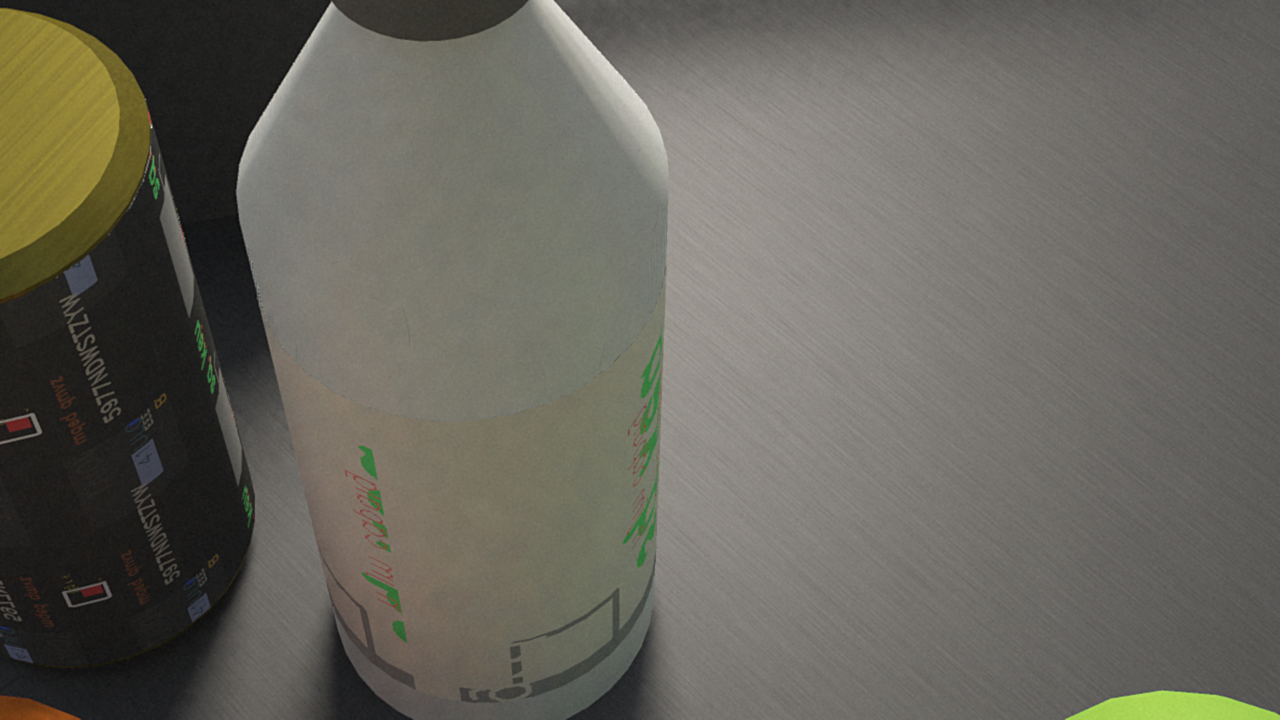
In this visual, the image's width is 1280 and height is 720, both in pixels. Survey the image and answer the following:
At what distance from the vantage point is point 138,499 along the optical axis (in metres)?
0.35

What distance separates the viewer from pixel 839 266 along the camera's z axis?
17.68 inches

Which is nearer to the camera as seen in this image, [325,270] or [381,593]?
[325,270]

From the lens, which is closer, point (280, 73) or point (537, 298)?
point (537, 298)

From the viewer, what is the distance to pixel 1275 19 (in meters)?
0.50

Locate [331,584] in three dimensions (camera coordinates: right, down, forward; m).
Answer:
(-0.058, 0.042, 0.364)

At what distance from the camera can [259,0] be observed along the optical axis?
1.335 feet

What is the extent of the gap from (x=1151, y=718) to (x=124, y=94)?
0.19 meters

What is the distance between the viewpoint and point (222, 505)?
14.83 inches

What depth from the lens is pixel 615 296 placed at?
28.4 cm

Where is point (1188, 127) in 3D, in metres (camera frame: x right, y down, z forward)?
(0.134, -0.057, 0.476)

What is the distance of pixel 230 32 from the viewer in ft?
1.35

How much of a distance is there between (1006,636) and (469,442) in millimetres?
147

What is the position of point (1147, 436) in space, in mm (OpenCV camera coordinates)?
(110, 17, 422)

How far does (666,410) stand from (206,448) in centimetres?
10.7

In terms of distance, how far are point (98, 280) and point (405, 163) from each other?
2.69 inches

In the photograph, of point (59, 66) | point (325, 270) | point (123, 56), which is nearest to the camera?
point (325, 270)

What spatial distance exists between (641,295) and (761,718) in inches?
4.81

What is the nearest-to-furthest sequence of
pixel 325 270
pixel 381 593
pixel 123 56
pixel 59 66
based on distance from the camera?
pixel 325 270
pixel 59 66
pixel 381 593
pixel 123 56

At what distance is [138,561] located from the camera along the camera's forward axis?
361mm

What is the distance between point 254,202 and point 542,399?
0.168 feet

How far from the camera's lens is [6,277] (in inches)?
11.51
